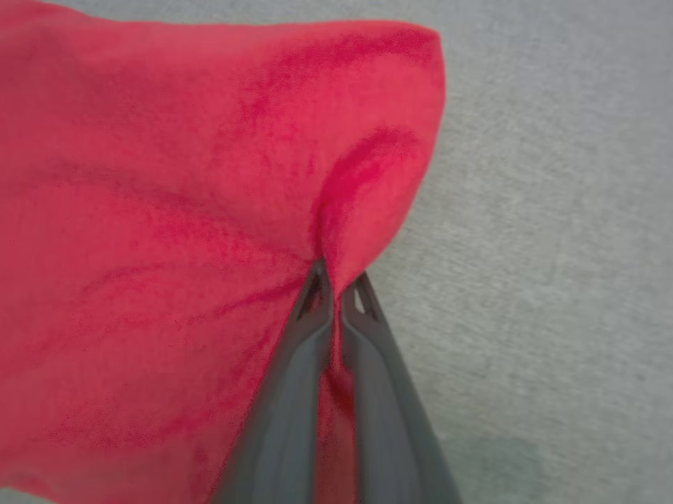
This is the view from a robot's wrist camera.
Which is the far one, the surface at (578, 39) or the surface at (106, 305)? Use a full sentence. Answer: Of the surface at (578, 39) and the surface at (106, 305), the one with the larger depth is the surface at (578, 39).
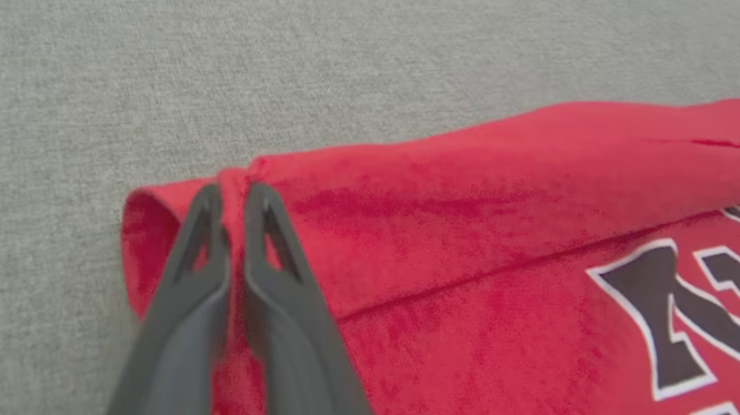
Which is the far one, the surface at (486, 334) or the surface at (33, 176)? Use a full sentence. Answer: Of the surface at (486, 334) and the surface at (33, 176), the one with the larger depth is the surface at (486, 334).
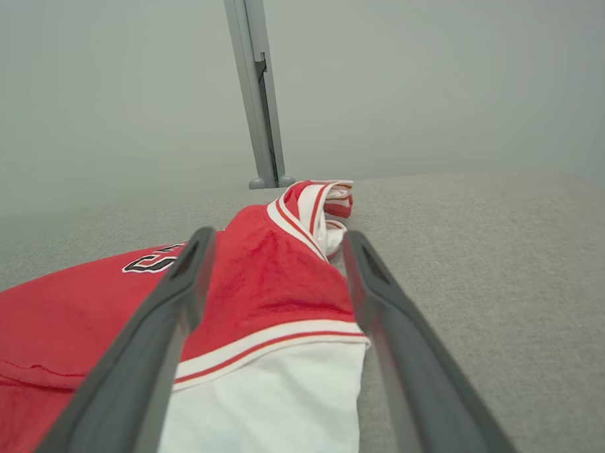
Which is the far one, the surface at (87, 181) or the surface at (442, 185)? Use a full sentence. Answer: Of the surface at (87, 181) and the surface at (442, 185), the one with the larger depth is the surface at (87, 181).
